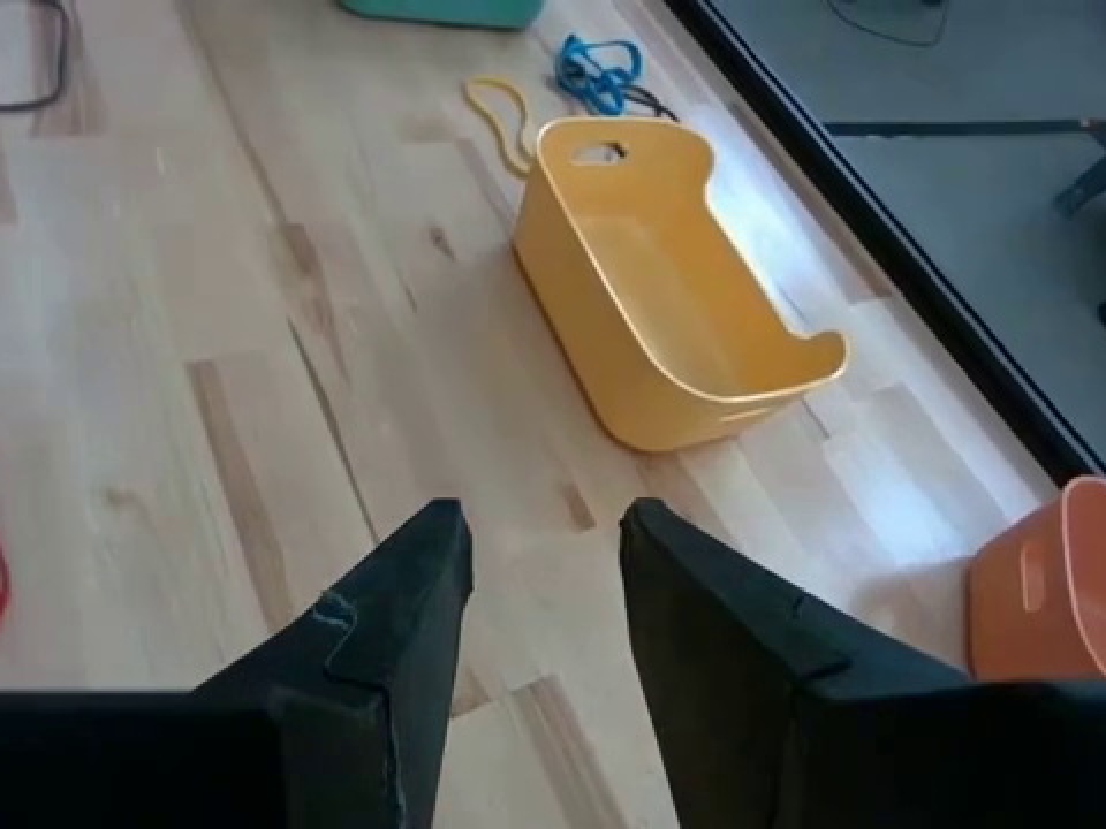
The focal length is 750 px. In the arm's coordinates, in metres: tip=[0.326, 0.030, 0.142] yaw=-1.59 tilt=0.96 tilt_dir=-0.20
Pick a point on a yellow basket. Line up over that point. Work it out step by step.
Yellow basket: pixel (634, 210)
Spot straight below the gripper: (393, 730)
Offset right in the picture: about 0.106 m
Offset up in the picture: about 0.257 m
Picture right, in the arm's axes = (cos(yaw), sin(yaw)) = (cos(-1.59), sin(-1.59)) = (-0.019, -1.000)
Picture up, in the arm's axes = (-sin(yaw), cos(yaw)) = (1.000, -0.019)
Move = offset right * picture right + offset up * picture up = 0.106 * (-0.019, -1.000) + 0.257 * (1.000, -0.019) = (0.255, -0.111) m
Target = tip + move = (0.326, 0.030) + (0.255, -0.111) = (0.581, -0.081) m
Length of the move = sqrt(0.255^2 + (-0.111)^2) = 0.278 m
Lined up before the move (within 0.02 m)? 0.278 >= 0.02, so no
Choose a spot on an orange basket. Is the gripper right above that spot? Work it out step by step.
Orange basket: pixel (1100, 576)
Spot straight below the gripper: (393, 730)
Offset right in the picture: about 0.320 m
Offset up in the picture: about 0.080 m
Picture right, in the arm's axes = (cos(yaw), sin(yaw)) = (cos(-1.59), sin(-1.59)) = (-0.019, -1.000)
Picture up, in the arm's axes = (-sin(yaw), cos(yaw)) = (1.000, -0.019)
Move = offset right * picture right + offset up * picture up = 0.320 * (-0.019, -1.000) + 0.080 * (1.000, -0.019) = (0.074, -0.322) m
Target = tip + move = (0.326, 0.030) + (0.074, -0.322) = (0.400, -0.292) m
Length of the move = sqrt(0.074^2 + (-0.322)^2) = 0.330 m
Lined up (within 0.02 m)? 0.330 >= 0.02, so no
